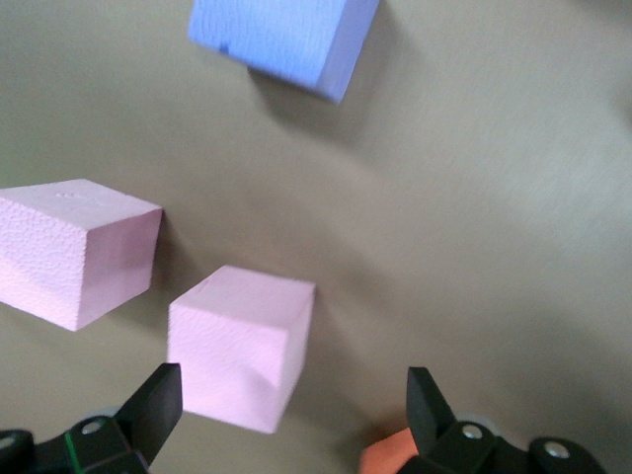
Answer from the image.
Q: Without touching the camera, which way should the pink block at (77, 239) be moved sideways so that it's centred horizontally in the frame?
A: right
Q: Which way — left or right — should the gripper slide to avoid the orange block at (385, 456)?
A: left
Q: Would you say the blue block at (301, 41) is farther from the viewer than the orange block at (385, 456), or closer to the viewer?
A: closer
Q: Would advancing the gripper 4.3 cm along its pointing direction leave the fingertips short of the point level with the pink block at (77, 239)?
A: no
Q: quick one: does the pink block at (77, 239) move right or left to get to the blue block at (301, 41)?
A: right
